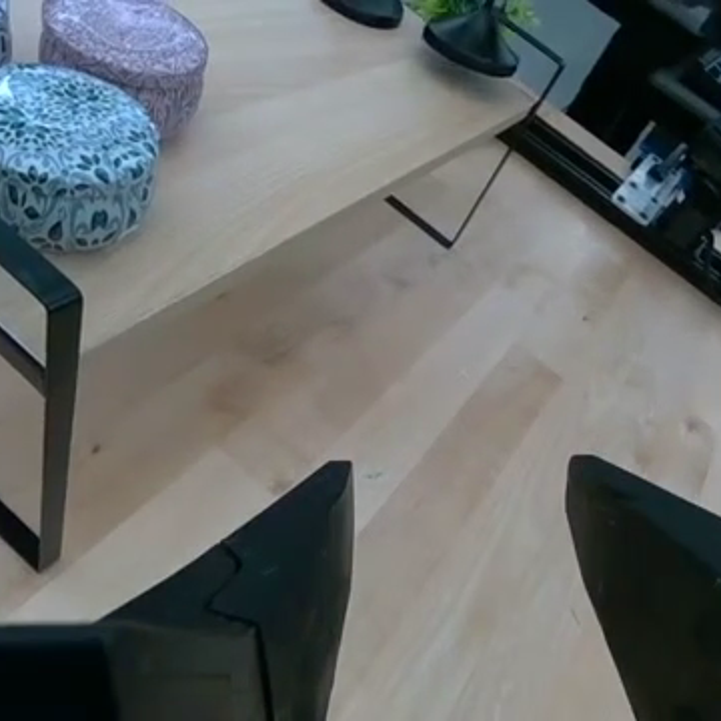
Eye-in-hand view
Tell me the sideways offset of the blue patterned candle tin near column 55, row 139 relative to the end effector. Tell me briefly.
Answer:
For the blue patterned candle tin near column 55, row 139: 11.5 centimeters to the left.
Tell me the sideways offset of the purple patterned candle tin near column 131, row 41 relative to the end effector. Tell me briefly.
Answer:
For the purple patterned candle tin near column 131, row 41: 11.2 centimeters to the left.
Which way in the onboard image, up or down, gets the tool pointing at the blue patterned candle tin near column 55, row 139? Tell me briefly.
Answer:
Up, in the camera frame.
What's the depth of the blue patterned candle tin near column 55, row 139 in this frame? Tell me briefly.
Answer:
Around 19.7 centimeters.
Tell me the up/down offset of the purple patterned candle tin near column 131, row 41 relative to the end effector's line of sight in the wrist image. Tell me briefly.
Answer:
8.9 centimeters up relative to the gripper axis.
